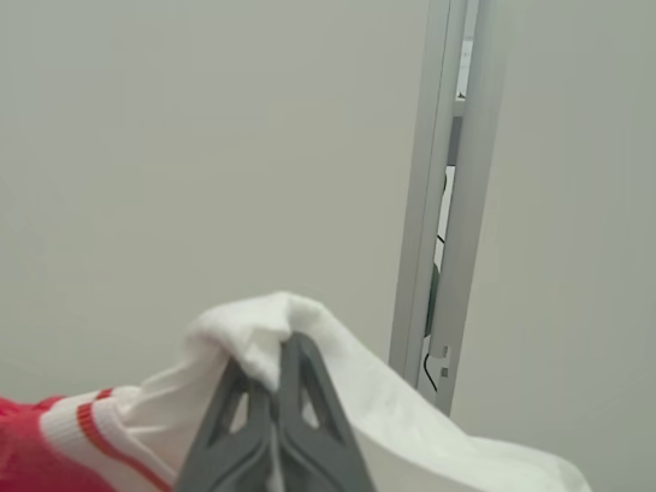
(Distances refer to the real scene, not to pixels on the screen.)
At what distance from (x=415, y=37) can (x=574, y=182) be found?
208mm

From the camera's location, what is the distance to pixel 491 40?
606 millimetres

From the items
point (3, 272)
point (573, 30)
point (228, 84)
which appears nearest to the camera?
point (573, 30)

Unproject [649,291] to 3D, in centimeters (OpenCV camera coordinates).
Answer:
(30.4, 4.5, 59.4)

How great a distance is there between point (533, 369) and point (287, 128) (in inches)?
14.27

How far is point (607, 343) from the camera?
0.61 meters

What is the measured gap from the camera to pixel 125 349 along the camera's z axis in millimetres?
722

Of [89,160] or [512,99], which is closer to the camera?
[512,99]

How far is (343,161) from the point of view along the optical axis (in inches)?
25.44

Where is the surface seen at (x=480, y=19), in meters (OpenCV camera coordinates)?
(0.143, -0.214, 0.604)

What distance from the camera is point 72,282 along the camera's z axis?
72.8cm

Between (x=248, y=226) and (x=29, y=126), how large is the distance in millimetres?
308

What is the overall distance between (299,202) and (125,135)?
0.22 meters

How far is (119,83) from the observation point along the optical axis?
0.69m

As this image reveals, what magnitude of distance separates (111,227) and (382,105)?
0.35m

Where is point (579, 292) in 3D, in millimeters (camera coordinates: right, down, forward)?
(246, 48, 610)

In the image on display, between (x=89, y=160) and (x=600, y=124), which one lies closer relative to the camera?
(x=600, y=124)

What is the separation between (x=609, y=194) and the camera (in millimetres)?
596

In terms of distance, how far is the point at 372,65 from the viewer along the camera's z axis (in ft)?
2.07

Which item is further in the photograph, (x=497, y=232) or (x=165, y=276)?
(x=165, y=276)

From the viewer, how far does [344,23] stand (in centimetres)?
63.0

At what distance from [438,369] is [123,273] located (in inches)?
15.36

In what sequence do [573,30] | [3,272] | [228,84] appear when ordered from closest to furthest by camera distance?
[573,30], [228,84], [3,272]
